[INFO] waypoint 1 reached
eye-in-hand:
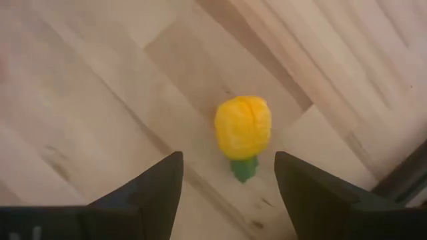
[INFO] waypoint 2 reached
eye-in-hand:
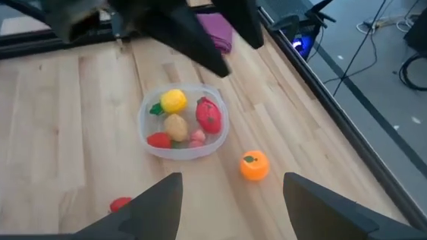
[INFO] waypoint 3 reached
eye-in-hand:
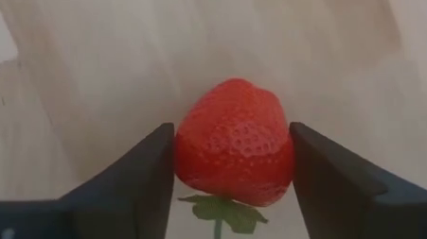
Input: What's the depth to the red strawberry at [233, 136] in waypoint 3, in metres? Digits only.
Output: 0.090
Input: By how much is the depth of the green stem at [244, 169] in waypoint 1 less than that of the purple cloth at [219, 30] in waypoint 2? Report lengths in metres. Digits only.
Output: 0.464
